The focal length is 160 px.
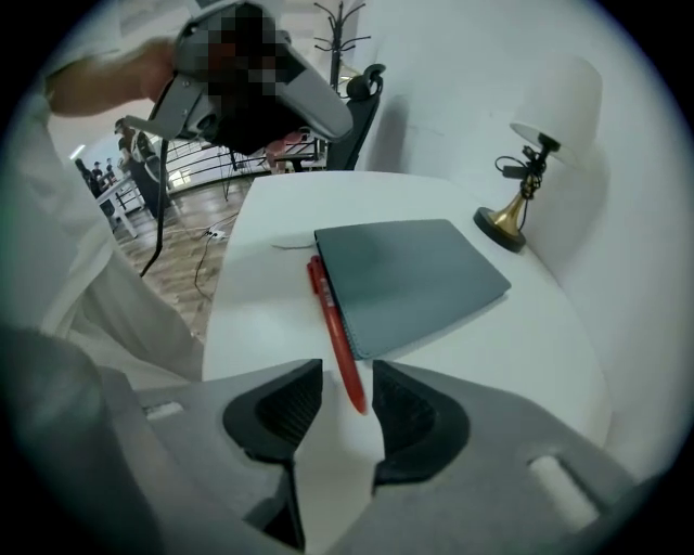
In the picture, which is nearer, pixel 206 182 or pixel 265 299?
pixel 265 299

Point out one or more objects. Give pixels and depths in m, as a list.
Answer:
- red pen (334,325): 0.129 m
- grey notebook (419,278): 0.161 m

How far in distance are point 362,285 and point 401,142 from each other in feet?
3.016

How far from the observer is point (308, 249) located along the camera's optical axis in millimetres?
193

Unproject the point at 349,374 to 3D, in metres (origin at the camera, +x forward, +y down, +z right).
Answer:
(0.107, 0.069, 0.001)

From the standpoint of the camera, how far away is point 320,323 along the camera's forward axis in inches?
5.41

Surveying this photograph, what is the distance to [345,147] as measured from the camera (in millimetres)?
697

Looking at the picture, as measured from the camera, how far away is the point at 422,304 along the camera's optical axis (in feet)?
0.467

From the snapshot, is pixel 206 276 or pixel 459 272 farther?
pixel 206 276

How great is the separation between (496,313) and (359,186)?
1.094ft

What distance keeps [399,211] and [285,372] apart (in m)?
0.287

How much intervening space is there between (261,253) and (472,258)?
273mm

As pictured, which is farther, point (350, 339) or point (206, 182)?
point (206, 182)

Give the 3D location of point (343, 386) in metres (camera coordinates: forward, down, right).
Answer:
(0.106, 0.079, -0.004)

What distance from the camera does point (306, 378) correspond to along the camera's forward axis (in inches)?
3.26

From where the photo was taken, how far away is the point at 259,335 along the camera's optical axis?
0.409 feet

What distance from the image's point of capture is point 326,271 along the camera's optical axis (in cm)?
15.9

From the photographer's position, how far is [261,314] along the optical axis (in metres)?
0.136
